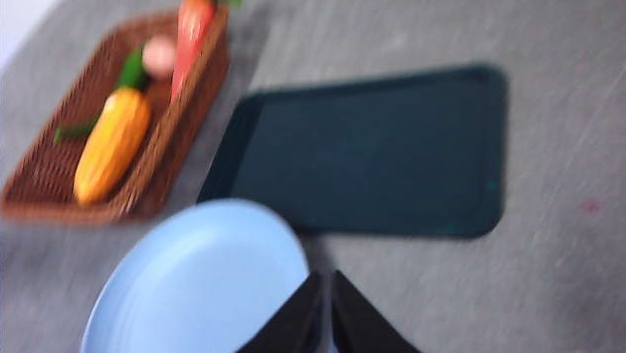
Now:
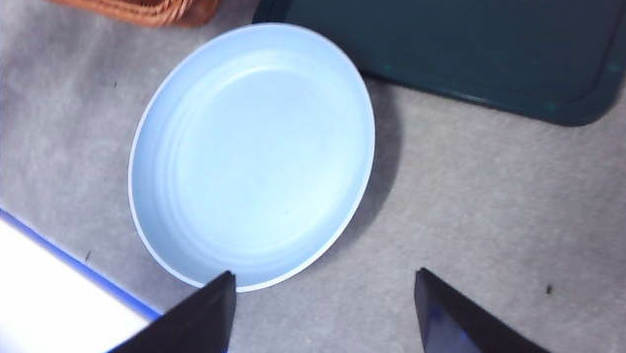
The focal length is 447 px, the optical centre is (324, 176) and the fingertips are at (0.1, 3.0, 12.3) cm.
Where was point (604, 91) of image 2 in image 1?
[490, 205]
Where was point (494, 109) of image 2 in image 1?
[408, 236]
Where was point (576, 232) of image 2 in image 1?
[505, 332]
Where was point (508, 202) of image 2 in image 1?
[439, 317]
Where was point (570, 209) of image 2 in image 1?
[494, 312]
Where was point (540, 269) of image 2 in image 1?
out of view
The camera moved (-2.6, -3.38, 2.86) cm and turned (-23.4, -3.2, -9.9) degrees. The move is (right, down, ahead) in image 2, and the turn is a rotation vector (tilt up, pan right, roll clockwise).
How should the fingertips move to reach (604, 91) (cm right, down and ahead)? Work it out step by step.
Same point in image 1: (490, 205)
Lens distortion: small
Without the rotation = (490, 205) rotated by (23.4, 3.2, 9.9) degrees = (536, 49)
Shift in x = 536 - 604 = -68 px
Pixels from centre = 536 - 324 = 212 px
Depth = (focal length · move right - pixels from centre · move ahead) / shift = (447 · (-2.6) - 212 · 2.86) / (-68) = (-1162.2 - 606.32) / (-68) = -1768.52 / (-68) = 26.0 cm
Right of the camera ≈ 16.1 cm
Down from the camera ≈ -4.9 cm
From the fingertips = (right, down, depth) - fingertips = (16.1, -4.9, 26.0) - (0.1, 3.0, 12.3) = (16.0, -7.9, 13.7) cm
Would closing now pinch that exact spot? no
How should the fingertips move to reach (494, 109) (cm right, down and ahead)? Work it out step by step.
Same point in image 1: (408, 236)
Lens distortion: small
Without the rotation = (408, 236) rotated by (23.4, 3.2, 9.9) degrees = (441, 67)
Shift in x = 441 - 494 = -53 px
Pixels from centre = 441 - 324 = 117 px
Depth = (focal length · move right - pixels from centre · move ahead) / shift = (447 · (-2.6) - 117 · 2.86) / (-53) = (-1162.2 - 334.62) / (-53) = -1496.82 / (-53) = 28.2 cm
Right of the camera = (x - centre x) · depth / focal length = (494 - 324) · 28.2 / 447 = 10.7 cm
Down from the camera = (y - centre y) · depth / focal length = (109 - 176) · 28.2 / 447 = -4.2 cm
From the fingertips = (right, down, depth) - fingertips = (10.7, -4.2, 28.2) - (0.1, 3.0, 12.3) = (10.6, -7.2, 15.9) cm
Would closing now pinch that exact spot? no
